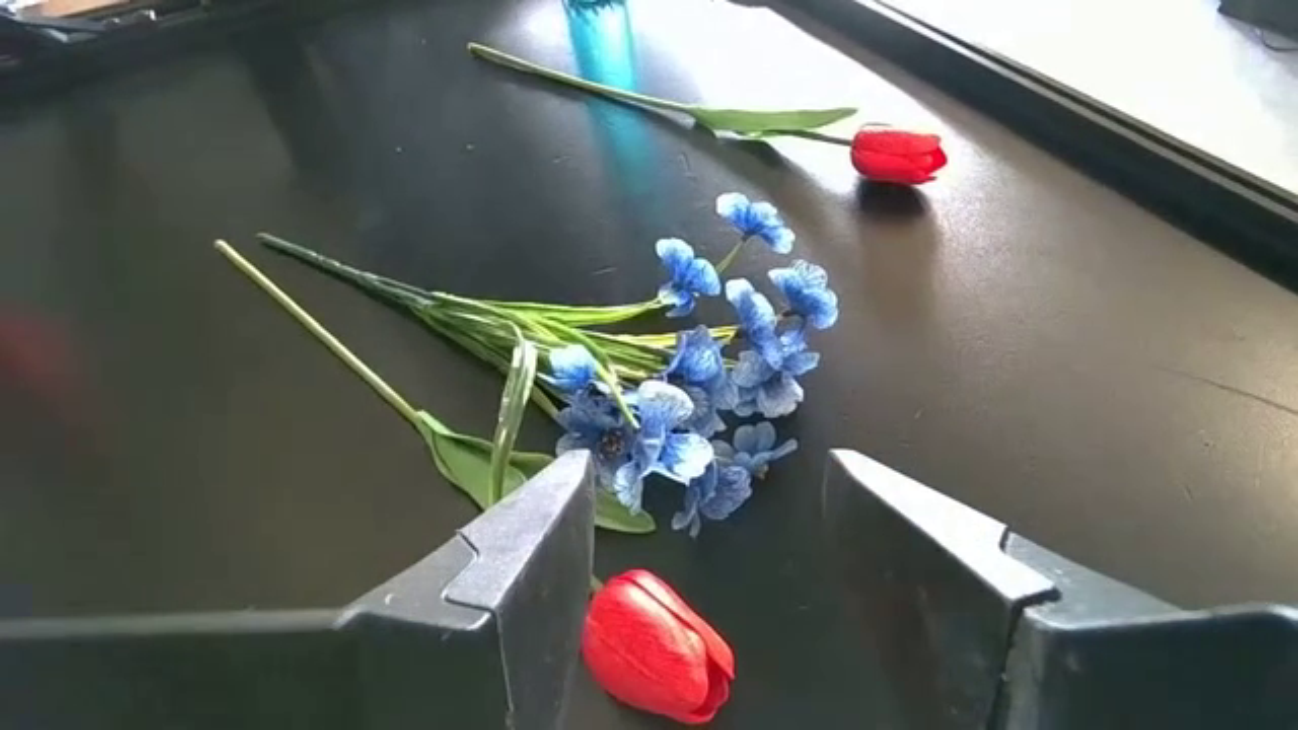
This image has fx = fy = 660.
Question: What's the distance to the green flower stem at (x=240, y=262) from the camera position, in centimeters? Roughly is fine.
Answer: Around 34 centimeters.

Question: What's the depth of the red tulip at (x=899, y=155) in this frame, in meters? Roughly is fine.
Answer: Around 0.33 meters.

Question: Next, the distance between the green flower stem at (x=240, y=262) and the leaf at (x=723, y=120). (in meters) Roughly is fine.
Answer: Around 0.27 meters.

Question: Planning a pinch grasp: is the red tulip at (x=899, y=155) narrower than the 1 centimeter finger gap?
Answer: No.

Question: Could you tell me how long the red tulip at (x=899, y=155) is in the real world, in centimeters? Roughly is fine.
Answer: Around 5 centimeters.

